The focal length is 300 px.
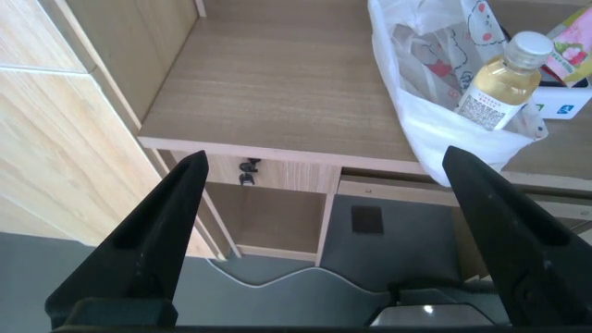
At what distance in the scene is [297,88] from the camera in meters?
0.51

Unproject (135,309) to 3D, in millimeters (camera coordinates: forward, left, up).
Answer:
(66, 34, -29)

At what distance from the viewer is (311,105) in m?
0.49

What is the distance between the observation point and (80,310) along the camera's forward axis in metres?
0.06

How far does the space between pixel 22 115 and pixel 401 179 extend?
60.1 centimetres

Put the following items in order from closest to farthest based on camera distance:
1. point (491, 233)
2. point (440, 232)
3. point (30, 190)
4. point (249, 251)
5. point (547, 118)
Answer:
1. point (491, 233)
2. point (547, 118)
3. point (30, 190)
4. point (249, 251)
5. point (440, 232)

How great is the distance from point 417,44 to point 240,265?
83.9 cm

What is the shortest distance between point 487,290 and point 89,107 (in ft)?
3.87

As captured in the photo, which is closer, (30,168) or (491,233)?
(491,233)

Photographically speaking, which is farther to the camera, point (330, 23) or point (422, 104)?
point (330, 23)

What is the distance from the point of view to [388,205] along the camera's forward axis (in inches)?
46.19

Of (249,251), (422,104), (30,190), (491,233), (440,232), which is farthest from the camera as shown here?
(440,232)

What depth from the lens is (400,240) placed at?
3.570 ft

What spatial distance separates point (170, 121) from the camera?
46.7 centimetres

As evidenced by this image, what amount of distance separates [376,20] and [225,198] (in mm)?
536

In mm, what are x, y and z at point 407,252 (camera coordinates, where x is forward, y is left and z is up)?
(1065, -395, -277)

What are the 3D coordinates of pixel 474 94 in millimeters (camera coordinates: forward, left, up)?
(354, -210, 92)

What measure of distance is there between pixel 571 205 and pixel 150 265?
2.086 ft

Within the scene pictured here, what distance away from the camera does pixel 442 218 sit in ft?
3.72

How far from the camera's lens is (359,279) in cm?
101.5

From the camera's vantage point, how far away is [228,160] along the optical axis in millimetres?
497

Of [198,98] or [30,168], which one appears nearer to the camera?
[198,98]

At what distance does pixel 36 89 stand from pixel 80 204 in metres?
0.40
